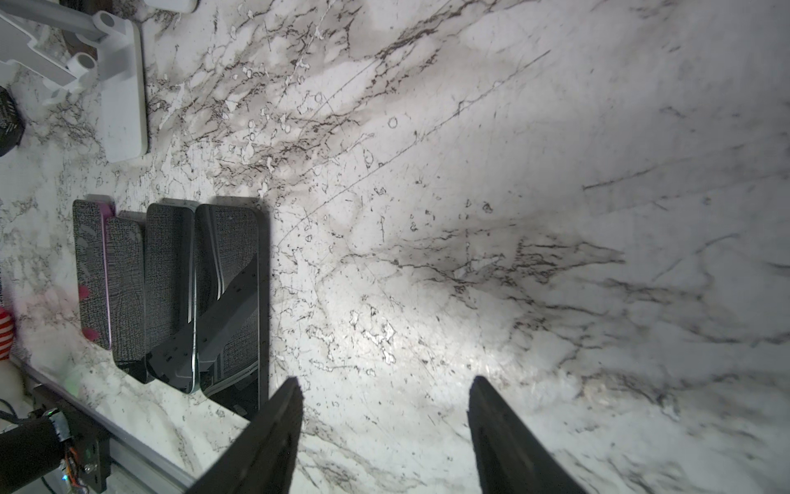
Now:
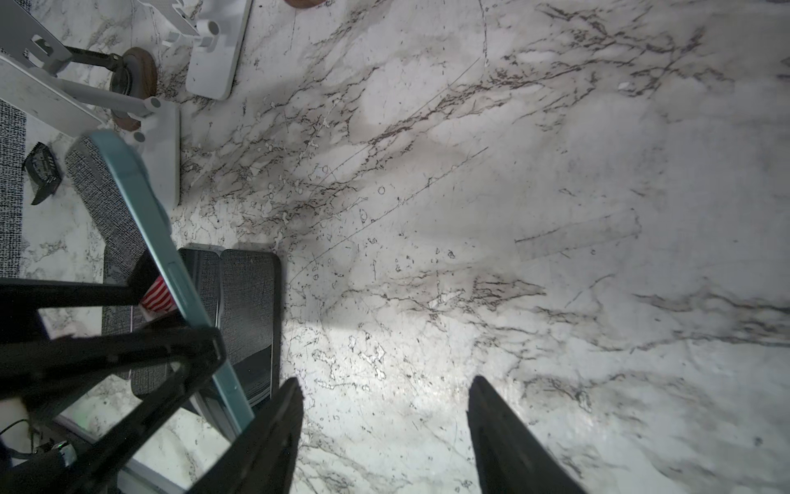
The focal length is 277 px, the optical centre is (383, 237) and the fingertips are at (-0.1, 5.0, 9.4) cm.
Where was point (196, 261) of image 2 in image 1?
[169, 219]
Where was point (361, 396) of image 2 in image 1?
[365, 381]
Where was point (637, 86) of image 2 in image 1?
out of view
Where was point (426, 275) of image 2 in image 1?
[451, 235]
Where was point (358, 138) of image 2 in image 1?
[362, 51]
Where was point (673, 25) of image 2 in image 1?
out of view
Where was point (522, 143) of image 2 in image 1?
[606, 39]
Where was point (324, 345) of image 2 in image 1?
[320, 320]
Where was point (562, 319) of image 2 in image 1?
[647, 297]
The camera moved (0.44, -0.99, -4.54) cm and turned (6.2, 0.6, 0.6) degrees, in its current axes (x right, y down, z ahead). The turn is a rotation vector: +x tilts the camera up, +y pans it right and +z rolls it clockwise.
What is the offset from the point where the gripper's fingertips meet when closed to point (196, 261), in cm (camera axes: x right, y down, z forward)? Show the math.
In image 1: (169, 219)
Lens distortion: small
Without the rotation = (169, 219) rotated by (-6.2, -0.6, -0.6) degrees = (164, 251)
Shift in x = 164 - 196 = -32 px
Pixels from centre = 164 - 383 = -219 px
Depth = (focal length · move right - pixels from centre · move ahead) / shift = (277 · 0.44 - (-219) · (-4.54)) / (-32) = (121.88 - 994.26) / (-32) = -872.38 / (-32) = 27.3 cm
Right of the camera = (x - centre x) · depth / focal length = (196 - 383) · 27.3 / 277 = -18.4 cm
Down from the camera = (y - centre y) · depth / focal length = (261 - 237) · 27.3 / 277 = 2.4 cm
Offset = (right, down, depth) - fingertips = (-18.4, 2.4, 27.3) - (-0.1, 5.0, 9.4) = (-18.3, -2.6, 17.9) cm
If I closed now, would that point be between the fingertips? no
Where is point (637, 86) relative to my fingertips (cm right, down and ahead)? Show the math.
In image 1: out of view, so can't triangulate
Estimated depth ≈ 14.2 cm
Right of the camera ≈ 13.1 cm
Down from the camera ≈ -7.2 cm
Offset = (right, down, depth) - fingertips = (13.1, -7.2, 14.2) - (-0.1, 5.0, 9.4) = (13.2, -12.2, 4.8) cm
If I closed now, would that point be between the fingertips? no
